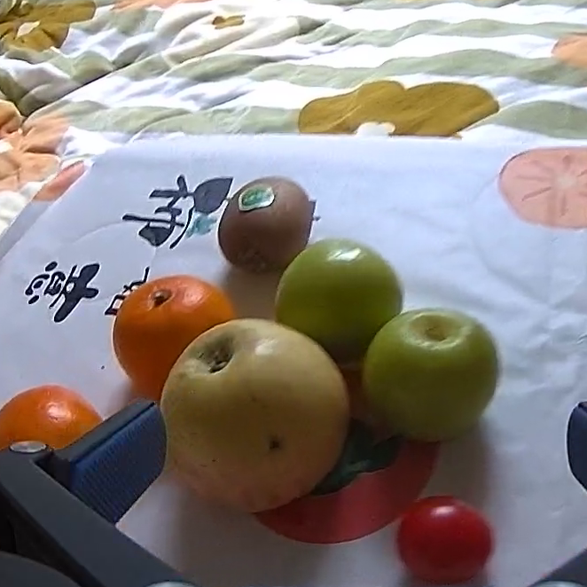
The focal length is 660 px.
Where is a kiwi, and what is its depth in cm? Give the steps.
Location: (263, 223)
Edge pixels: (248, 273), (283, 177)
Size in pixels = sqrt((283 - 248)**2 + (273 - 177)**2) = 102 px
True size ~ 5.5 cm
Depth = focal length * true size / size in pixels = 660 * 5.5 / 102 = 35.6 cm
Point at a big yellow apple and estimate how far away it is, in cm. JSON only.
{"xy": [256, 403], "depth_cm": 21.7}
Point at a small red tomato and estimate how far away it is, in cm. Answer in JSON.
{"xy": [444, 541], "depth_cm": 20.3}
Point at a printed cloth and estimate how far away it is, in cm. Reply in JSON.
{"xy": [531, 284], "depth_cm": 31.5}
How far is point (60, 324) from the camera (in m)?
0.34
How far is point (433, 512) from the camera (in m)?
0.21
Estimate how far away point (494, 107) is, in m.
0.78
